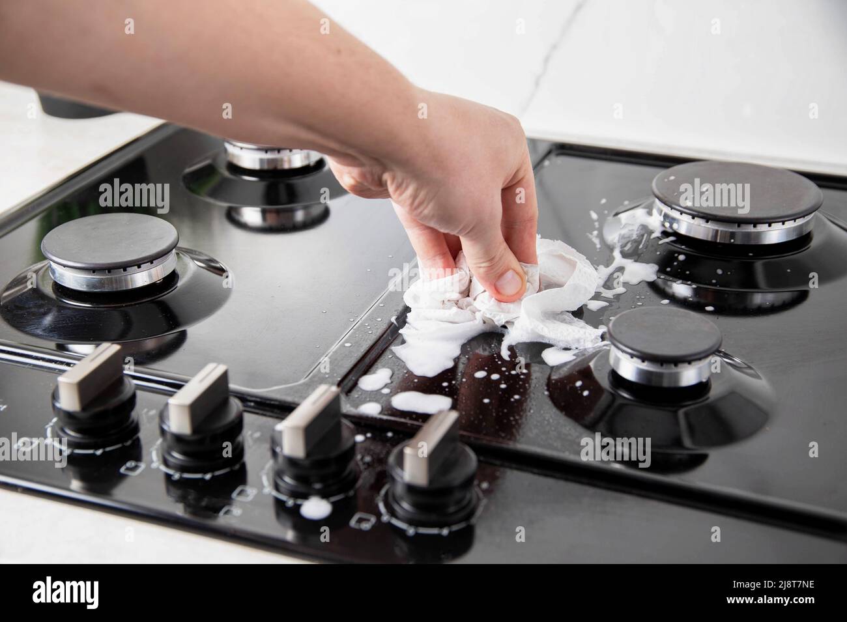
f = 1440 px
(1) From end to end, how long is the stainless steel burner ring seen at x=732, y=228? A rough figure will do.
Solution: 9 cm.
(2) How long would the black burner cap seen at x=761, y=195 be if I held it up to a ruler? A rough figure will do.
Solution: 11 cm.
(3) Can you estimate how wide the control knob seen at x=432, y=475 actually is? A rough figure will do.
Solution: 4 cm.
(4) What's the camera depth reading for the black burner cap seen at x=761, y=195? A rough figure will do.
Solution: 90 cm.
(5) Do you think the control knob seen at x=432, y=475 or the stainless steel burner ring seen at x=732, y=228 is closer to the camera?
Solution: The control knob.
